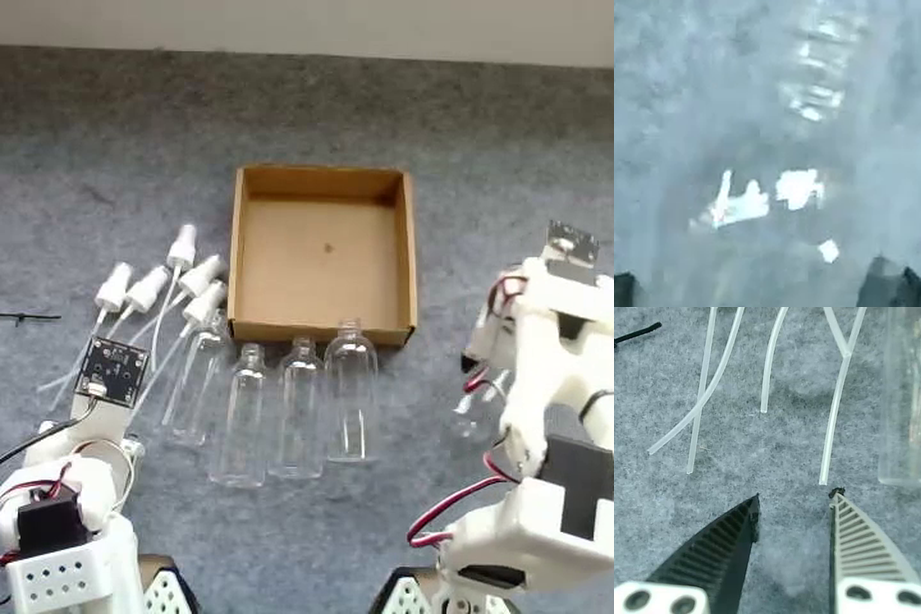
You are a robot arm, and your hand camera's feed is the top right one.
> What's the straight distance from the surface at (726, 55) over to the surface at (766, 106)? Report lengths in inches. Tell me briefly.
Approximately 0.5 inches.
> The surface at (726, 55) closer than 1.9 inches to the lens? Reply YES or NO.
NO
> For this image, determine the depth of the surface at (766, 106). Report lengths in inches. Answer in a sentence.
It's 4.8 inches away.
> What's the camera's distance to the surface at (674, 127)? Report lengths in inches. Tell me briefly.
About 4.9 inches.
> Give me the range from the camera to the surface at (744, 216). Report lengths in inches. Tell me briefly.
5.1 inches, roughly.
